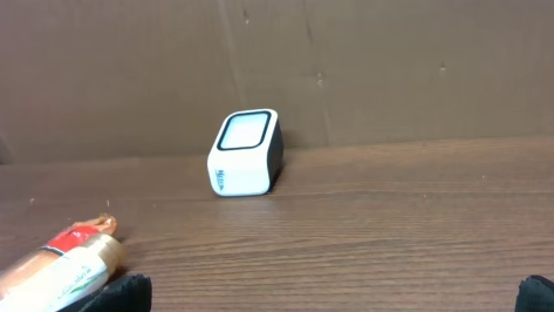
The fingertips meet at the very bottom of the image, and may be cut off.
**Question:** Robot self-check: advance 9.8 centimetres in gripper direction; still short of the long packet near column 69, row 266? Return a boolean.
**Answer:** true

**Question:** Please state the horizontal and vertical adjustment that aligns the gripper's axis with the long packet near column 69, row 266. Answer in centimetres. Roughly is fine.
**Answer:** left by 26 centimetres, down by 18 centimetres

